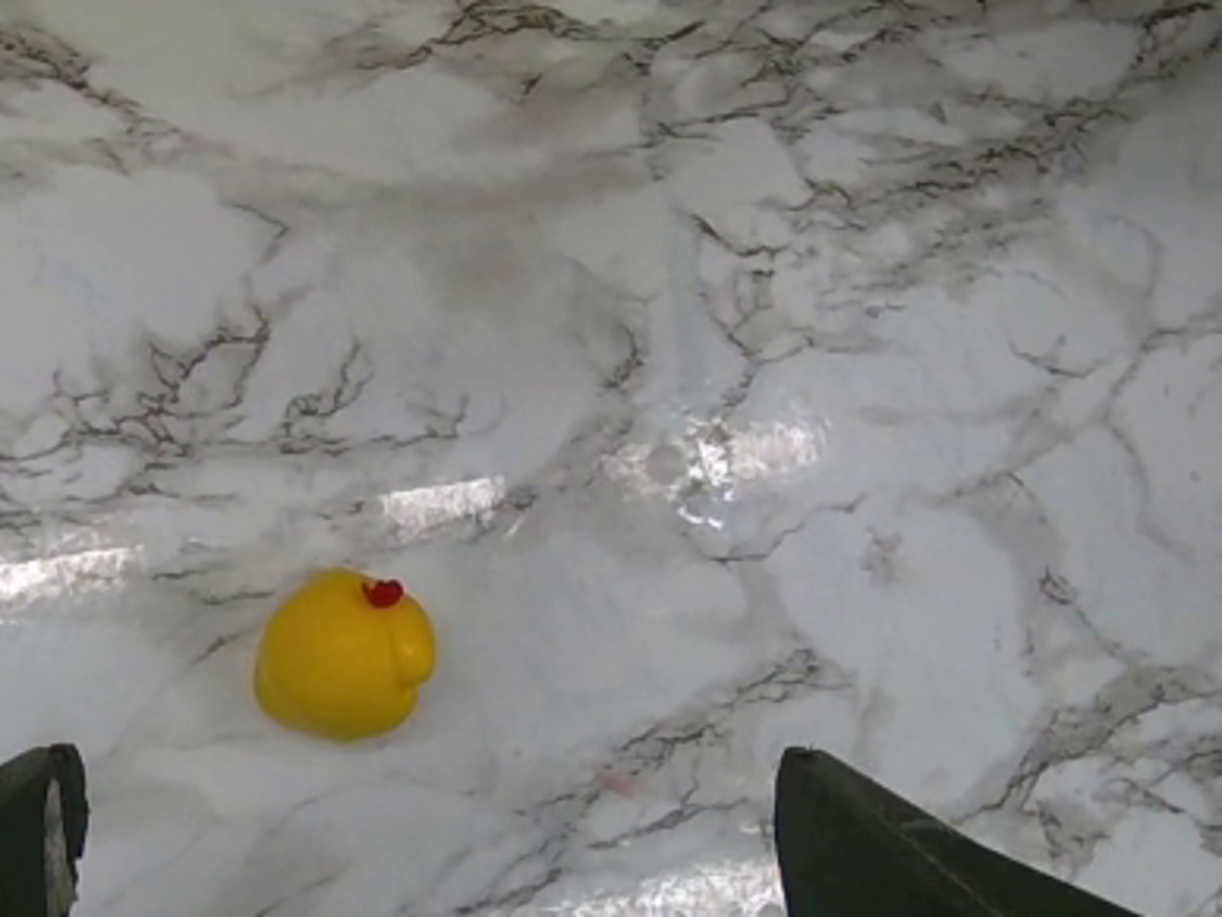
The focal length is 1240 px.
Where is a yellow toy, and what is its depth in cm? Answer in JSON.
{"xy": [348, 657], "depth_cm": 26.5}
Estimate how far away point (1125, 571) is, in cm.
38.5
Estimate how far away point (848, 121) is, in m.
0.37
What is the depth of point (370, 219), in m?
0.33
